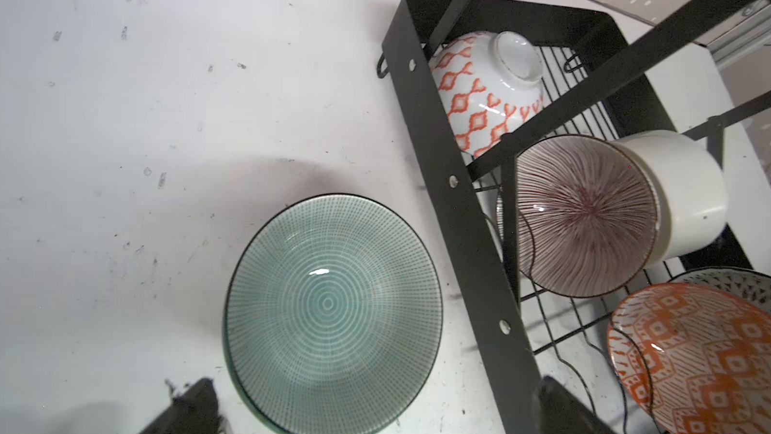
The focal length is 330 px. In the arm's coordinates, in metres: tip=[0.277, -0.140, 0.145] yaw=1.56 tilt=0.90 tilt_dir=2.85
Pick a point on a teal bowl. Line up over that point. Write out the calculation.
Teal bowl: at (332, 322)
Going straight down, the gripper lands at: (310, 373)
Error right in the picture ≈ 0.014 m
Error up in the picture ≈ 0.026 m
Picture right, in the arm's axes = (cos(yaw), sin(yaw)) = (cos(1.56), sin(1.56)) = (0.011, 1.000)
Picture up, in the arm's axes = (-sin(yaw), cos(yaw)) = (-1.000, 0.011)
Move = error right × picture right + error up × picture up = 0.014 × (0.011, 1.000) + 0.026 × (-1.000, 0.011) = (-0.026, 0.014) m
Target = tip + move = (0.277, -0.140) + (-0.026, 0.014) = (0.251, -0.126) m
Length of the move = √((-0.026)² + 0.014²) = 0.030 m
Lined up to begin with (within 0.02 m)? 0.030 ≥ 0.02, so no
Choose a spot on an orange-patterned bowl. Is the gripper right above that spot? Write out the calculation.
Orange-patterned bowl: at (712, 366)
Going straight down, the gripper lands at: (310, 373)
Error right in the picture ≈ 0.317 m
Error up in the picture ≈ -0.004 m
Picture right, in the arm's axes = (cos(yaw), sin(yaw)) = (cos(1.56), sin(1.56)) = (0.011, 1.000)
Picture up, in the arm's axes = (-sin(yaw), cos(yaw)) = (-1.000, 0.011)
Move = error right × picture right + error up × picture up = 0.317 × (0.011, 1.000) + (-0.004) × (-1.000, 0.011) = (0.007, 0.317) m
Target = tip + move = (0.277, -0.140) + (0.007, 0.317) = (0.284, 0.177) m
Length of the move = √(0.007² + 0.317²) = 0.317 m
Lined up (within 0.02 m)? 0.317 ≥ 0.02, so no
